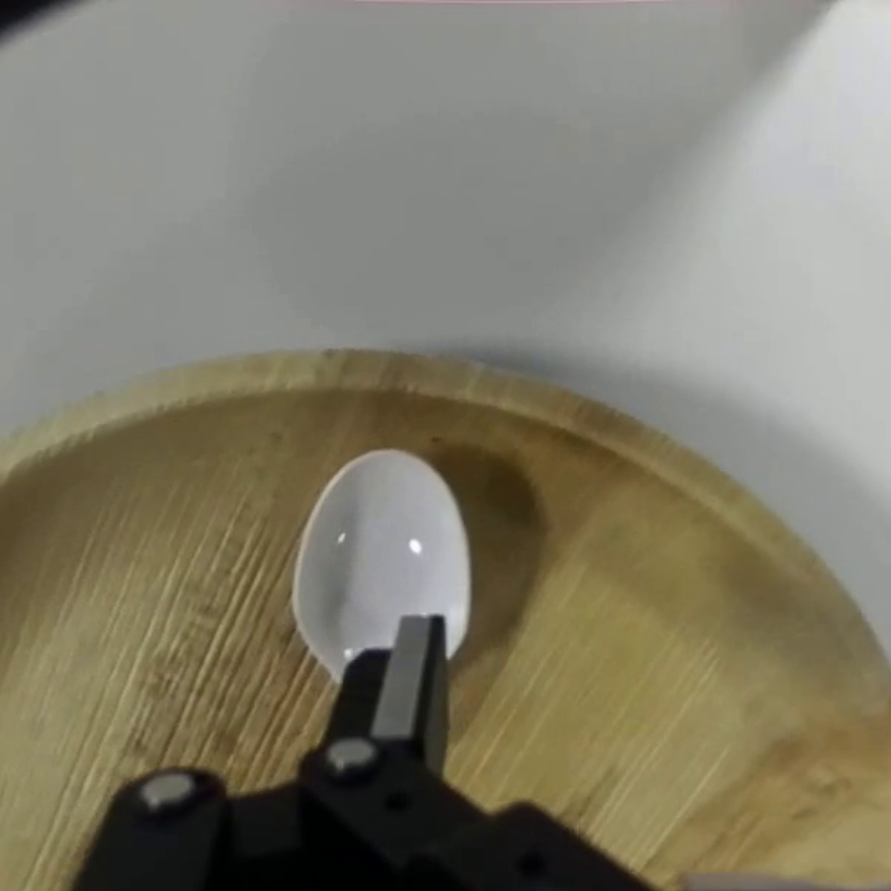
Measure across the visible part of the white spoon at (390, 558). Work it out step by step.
True size ≈ 3.7 cm
Opposite edges: (293, 579), (466, 542)
Size in pixels = √((466 - 293)² + (579 - 542)²) = 177 px
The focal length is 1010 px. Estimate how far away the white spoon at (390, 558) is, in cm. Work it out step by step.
Depth = focal length · true size / size in pixels = 1010 · 3.7 / 177 = 21.1 cm
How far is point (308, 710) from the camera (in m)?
0.23
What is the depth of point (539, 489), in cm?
21.9
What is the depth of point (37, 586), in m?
0.21
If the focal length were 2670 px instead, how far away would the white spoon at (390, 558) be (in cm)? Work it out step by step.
Depth = focal length · true size / size in pixels = 2670 · 3.7 / 177 = 55.8 cm
